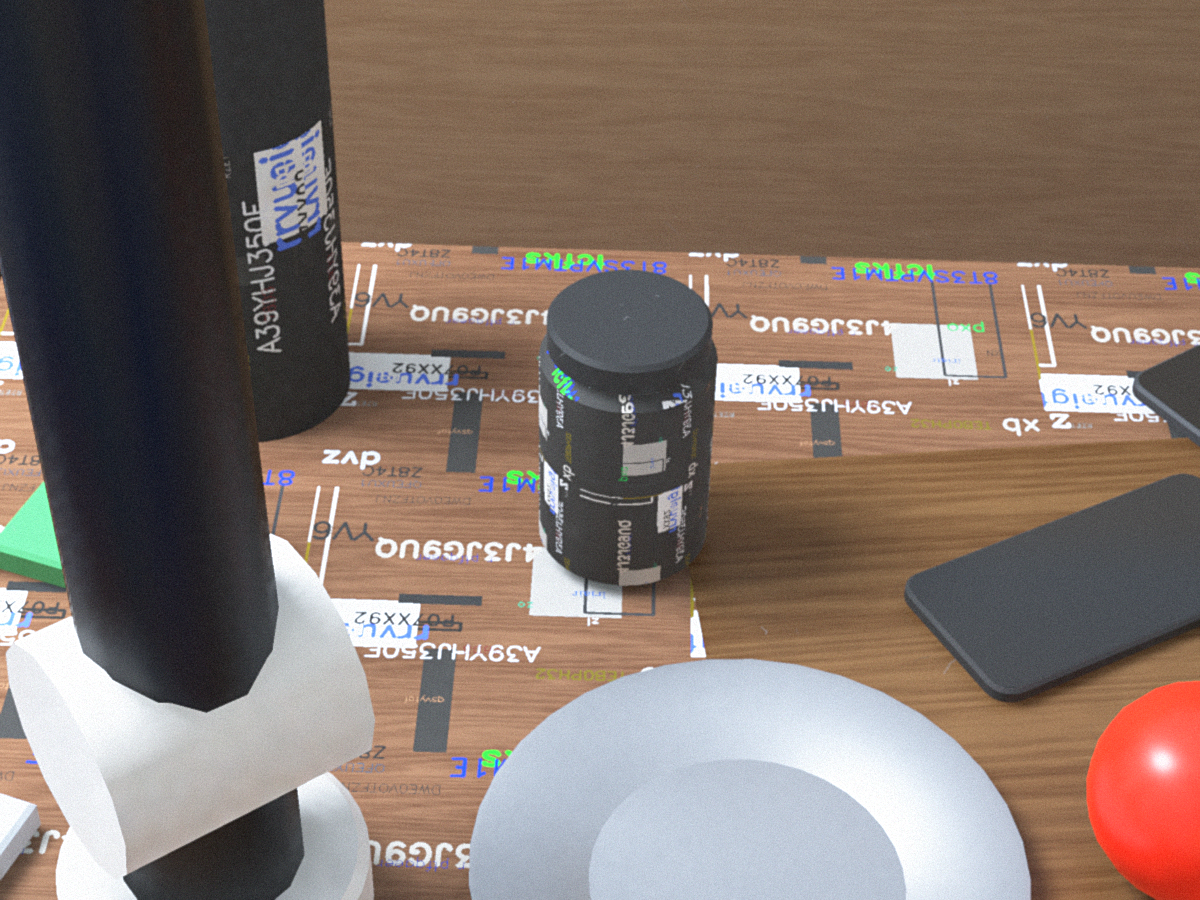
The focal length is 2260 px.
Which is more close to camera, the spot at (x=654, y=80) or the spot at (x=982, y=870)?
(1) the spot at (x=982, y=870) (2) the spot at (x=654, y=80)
1
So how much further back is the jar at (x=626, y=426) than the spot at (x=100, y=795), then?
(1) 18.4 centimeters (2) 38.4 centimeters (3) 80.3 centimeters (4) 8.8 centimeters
1
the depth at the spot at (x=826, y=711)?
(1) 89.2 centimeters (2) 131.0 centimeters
1
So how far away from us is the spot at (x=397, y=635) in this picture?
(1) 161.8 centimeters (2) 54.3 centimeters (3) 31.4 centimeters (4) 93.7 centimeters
4
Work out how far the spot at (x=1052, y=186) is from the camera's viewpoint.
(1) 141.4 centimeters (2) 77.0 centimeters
1
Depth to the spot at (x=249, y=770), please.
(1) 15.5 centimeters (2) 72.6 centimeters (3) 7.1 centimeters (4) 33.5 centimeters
2
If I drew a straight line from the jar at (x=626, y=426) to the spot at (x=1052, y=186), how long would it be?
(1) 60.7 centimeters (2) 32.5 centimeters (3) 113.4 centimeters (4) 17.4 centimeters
1
